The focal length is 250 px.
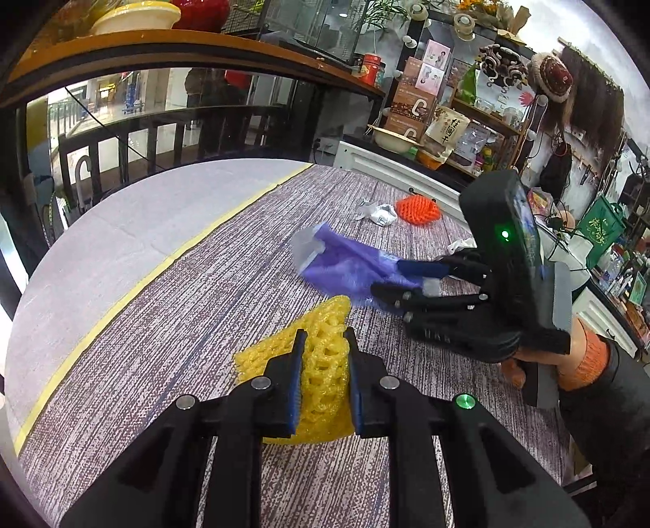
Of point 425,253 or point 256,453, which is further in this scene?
point 425,253

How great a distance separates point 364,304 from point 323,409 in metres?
0.16

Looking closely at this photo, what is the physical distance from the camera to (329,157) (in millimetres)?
1397

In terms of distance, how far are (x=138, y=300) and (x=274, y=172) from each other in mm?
378

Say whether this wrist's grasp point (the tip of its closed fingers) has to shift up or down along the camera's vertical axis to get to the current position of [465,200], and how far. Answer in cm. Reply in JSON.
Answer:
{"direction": "up", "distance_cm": 7.3}

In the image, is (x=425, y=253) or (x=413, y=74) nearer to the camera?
(x=425, y=253)

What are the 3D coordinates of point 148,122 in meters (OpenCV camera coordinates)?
(-0.721, -0.615, 0.685)

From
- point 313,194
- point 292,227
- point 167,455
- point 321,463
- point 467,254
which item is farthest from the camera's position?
point 313,194

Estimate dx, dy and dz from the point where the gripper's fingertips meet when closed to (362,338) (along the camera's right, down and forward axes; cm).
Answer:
(3.3, 2.4, 8.7)

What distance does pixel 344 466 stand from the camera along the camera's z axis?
0.13 m

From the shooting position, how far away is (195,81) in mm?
809

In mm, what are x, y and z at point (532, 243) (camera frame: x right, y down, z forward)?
(113, -16, 101)

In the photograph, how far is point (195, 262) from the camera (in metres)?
0.23

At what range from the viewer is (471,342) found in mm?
130

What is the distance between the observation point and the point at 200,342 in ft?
0.57

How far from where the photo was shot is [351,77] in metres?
0.73

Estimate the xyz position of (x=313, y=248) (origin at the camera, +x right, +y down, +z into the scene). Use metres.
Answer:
(-0.012, -0.025, 0.250)

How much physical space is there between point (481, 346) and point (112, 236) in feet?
1.26

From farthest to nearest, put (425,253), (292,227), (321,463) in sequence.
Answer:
(425,253)
(292,227)
(321,463)

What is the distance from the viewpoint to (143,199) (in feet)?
0.98

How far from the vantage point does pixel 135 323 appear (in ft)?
0.53

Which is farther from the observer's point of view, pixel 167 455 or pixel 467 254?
pixel 467 254

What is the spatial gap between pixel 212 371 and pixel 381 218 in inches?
12.98

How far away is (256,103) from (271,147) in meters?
0.32

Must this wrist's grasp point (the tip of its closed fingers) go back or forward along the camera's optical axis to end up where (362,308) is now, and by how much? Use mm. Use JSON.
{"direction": "forward", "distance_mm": 115}

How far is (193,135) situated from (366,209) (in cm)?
103.2

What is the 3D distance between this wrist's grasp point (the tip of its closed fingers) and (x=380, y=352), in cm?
9.9
